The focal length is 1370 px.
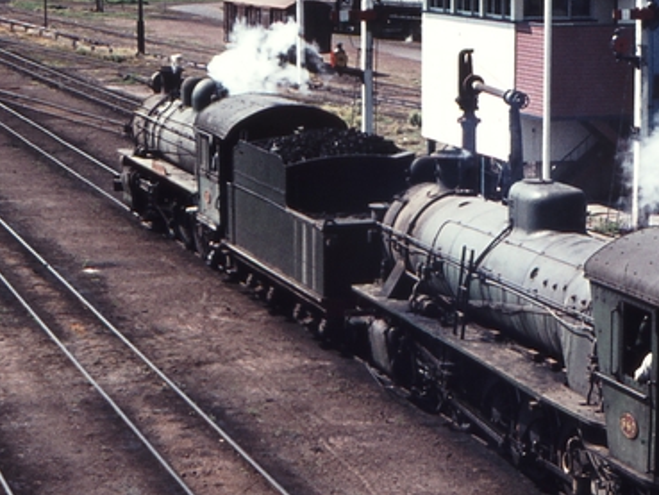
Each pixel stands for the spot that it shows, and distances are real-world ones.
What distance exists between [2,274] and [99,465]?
1185 centimetres

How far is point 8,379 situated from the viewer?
853 inches

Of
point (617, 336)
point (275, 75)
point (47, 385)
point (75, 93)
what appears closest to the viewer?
point (617, 336)

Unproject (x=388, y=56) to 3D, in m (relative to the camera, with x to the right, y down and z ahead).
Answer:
(3.20, -10.39, 74.03)

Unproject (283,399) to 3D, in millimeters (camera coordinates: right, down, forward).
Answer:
(-674, 2234, 20337)

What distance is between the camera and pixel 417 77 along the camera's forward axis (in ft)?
206

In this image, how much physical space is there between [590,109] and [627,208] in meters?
2.62

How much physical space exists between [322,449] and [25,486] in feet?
12.3

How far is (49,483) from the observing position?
56.4 ft

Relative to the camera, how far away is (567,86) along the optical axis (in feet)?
109

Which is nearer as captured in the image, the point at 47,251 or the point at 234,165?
the point at 234,165

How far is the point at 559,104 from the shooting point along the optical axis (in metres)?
33.3

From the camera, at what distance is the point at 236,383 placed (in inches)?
833

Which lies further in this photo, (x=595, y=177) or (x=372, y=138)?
(x=595, y=177)

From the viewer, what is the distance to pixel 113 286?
27.6 meters

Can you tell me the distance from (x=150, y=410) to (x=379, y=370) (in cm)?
356

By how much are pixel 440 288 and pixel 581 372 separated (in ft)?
13.5

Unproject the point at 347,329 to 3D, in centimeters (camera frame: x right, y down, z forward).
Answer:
(29, 130, 2176)

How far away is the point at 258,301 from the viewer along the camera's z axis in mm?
26049

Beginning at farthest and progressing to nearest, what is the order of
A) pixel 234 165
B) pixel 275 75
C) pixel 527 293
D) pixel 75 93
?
pixel 75 93
pixel 275 75
pixel 234 165
pixel 527 293

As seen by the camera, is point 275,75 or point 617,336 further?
point 275,75

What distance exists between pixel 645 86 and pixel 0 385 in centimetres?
1307

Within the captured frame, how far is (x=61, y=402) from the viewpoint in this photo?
805 inches
